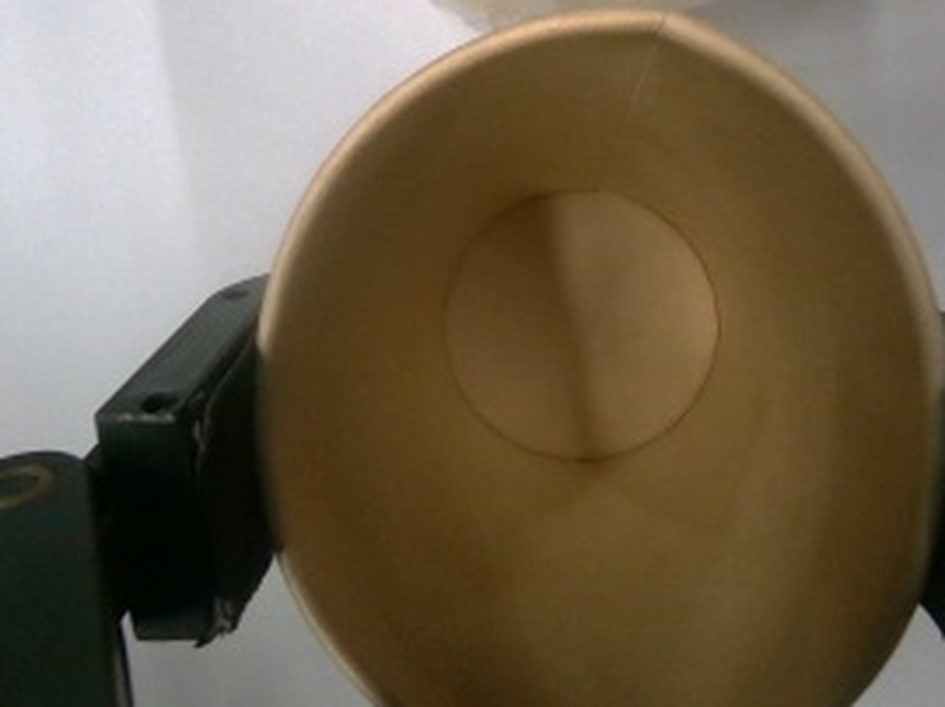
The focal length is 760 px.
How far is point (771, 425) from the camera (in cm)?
9.3
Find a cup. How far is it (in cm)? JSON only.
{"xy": [600, 376], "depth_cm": 13.3}
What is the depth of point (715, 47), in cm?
6.6
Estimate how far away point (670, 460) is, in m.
0.117
